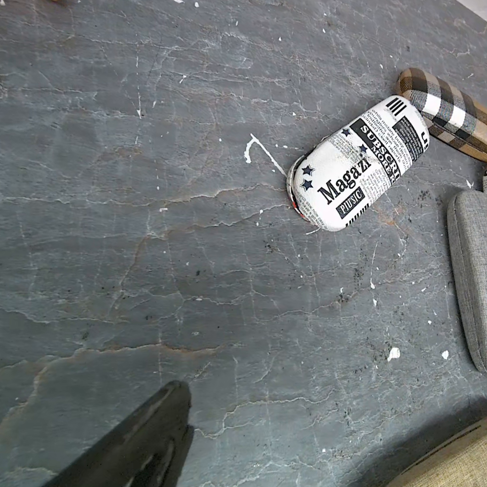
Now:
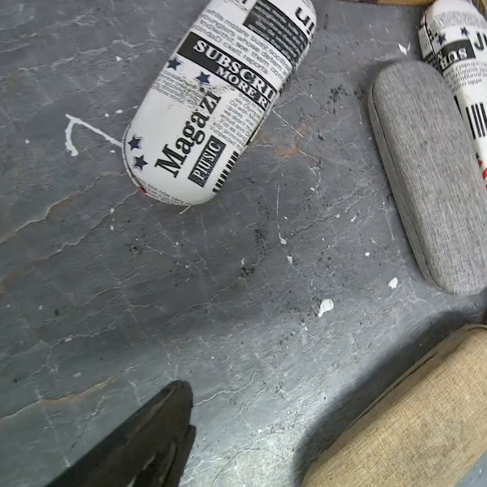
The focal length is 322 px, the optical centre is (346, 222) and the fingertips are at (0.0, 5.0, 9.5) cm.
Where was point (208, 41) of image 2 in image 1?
[370, 128]
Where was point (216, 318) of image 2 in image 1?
[312, 328]
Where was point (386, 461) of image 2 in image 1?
out of view
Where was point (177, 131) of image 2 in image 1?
[339, 174]
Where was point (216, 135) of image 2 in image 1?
[361, 187]
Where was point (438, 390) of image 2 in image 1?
out of view
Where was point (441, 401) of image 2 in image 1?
out of view
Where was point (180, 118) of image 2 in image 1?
[343, 166]
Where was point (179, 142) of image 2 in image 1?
[339, 182]
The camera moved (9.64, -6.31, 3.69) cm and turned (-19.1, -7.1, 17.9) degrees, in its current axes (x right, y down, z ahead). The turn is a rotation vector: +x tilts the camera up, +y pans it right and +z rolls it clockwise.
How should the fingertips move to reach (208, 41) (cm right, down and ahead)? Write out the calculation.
Match in image 1: (370, 128)
Lens distortion: small
Without the rotation = (370, 128) rotated by (19.1, 7.1, -17.9) degrees = (363, -18)
Parallax in x = 363 − 208 = 155 px
Pixels from centre = 363 − 346 = 17 px
Depth = (focal length × move right − pixels from centre × move ahead) / parallax = (322 × 9.64 − 17 × 3.69) / 155 = (3104.08 − 62.73) / 155 = 3041.35 / 155 = 19.6 cm
Right of the camera ≈ -8.4 cm
Down from the camera ≈ -10.3 cm
Offset = (right, down, depth) − fingertips = (-8.4, -10.3, 19.6) − (0.0, 5.0, 9.5) = (-8.4, -15.3, 10.1) cm
Between the fingers? no
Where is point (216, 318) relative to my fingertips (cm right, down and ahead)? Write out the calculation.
Match in image 1: (312, 328)
Lens distortion: small
Without the rotation = (312, 328) rotated by (19.1, 7.1, -17.9) degrees = (369, 217)
Parallax in x = 369 − 216 = 153 px
Pixels from centre = 369 − 346 = 23 px
Depth = (focal length × move right − pixels from centre × move ahead) / parallax = (322 × 9.64 − 23 × 3.69) / 153 = (3104.08 − 84.87) / 153 = 3019.21 / 153 = 19.7 cm
Right of the camera ≈ -8.0 cm
Down from the camera ≈ 5.5 cm
Offset = (right, down, depth) − fingertips = (-8.0, 5.5, 19.7) − (0.0, 5.0, 9.5) = (-8.0, 0.5, 10.2) cm
Between the fingers? no
